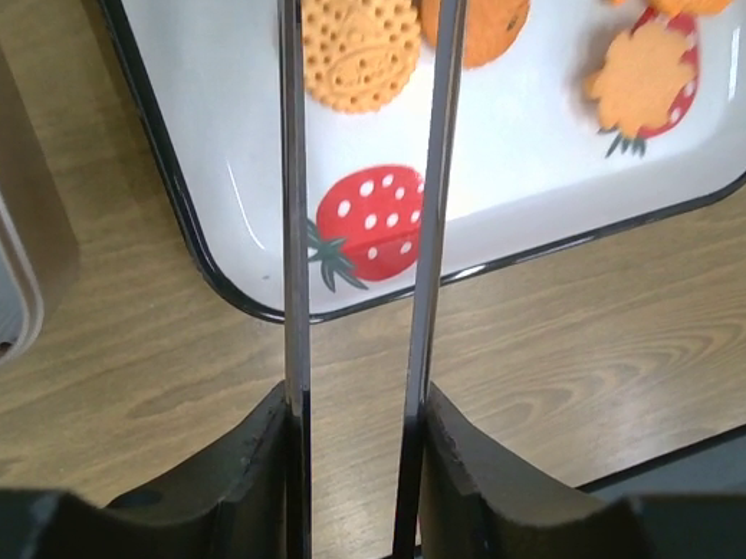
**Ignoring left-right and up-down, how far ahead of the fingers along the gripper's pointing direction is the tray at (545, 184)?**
123mm

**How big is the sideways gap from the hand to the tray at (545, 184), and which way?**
83mm to the right

